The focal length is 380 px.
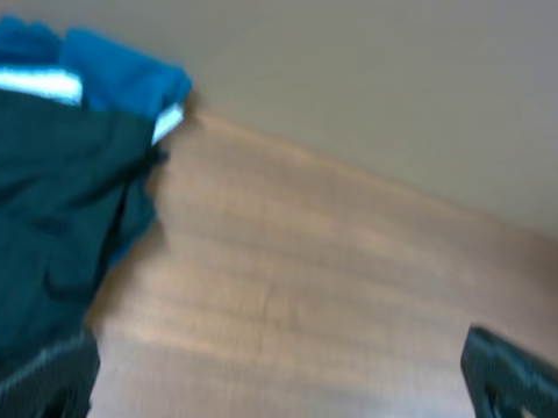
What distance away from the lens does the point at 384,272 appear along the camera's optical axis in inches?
21.20

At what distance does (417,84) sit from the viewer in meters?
0.533

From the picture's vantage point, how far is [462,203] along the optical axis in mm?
719

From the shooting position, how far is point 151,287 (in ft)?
1.319

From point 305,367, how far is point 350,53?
0.402 metres

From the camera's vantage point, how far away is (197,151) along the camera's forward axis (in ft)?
1.811

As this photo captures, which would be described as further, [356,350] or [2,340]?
[356,350]

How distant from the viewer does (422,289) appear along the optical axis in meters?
0.545

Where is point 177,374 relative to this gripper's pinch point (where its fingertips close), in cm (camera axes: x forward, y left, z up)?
(26.3, 9.7, -12.4)

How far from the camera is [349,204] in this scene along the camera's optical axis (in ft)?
1.973

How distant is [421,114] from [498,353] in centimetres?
55.0

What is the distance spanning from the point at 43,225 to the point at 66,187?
0.132ft

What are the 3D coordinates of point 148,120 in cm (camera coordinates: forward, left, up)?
(45.1, 15.6, 10.6)

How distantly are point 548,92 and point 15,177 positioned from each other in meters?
0.661

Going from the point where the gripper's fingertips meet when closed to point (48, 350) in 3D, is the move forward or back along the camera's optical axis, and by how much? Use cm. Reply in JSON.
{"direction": "back", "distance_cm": 1.9}

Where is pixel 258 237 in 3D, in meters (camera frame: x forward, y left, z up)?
(0.496, 0.026, -0.037)

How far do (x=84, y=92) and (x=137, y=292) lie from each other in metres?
0.279

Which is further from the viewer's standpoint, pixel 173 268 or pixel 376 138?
pixel 376 138

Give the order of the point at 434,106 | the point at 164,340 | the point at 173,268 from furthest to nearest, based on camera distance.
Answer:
the point at 434,106, the point at 173,268, the point at 164,340

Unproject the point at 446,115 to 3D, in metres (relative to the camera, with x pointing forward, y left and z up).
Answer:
(0.570, -0.256, 0.143)

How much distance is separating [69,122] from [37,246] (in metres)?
0.154

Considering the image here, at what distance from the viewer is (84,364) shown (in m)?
0.089

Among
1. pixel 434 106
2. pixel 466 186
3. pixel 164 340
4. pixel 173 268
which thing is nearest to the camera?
pixel 164 340

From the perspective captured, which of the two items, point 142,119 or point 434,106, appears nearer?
point 142,119

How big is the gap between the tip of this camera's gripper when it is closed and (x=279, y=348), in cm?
33.8

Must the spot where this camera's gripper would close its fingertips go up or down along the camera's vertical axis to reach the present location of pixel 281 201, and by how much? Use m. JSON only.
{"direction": "up", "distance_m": 0.045}

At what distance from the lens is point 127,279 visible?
0.398 metres
